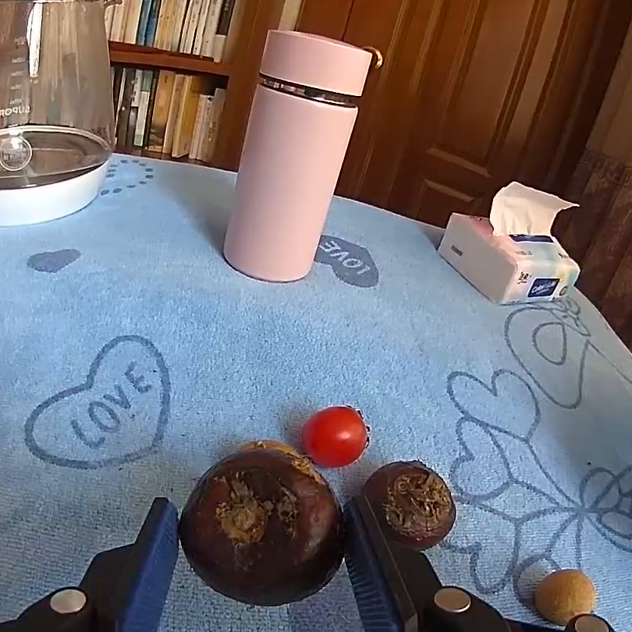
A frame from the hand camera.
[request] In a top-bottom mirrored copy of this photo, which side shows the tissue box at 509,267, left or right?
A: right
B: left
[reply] A
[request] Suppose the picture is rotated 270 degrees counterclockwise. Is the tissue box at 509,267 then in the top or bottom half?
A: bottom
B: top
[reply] A
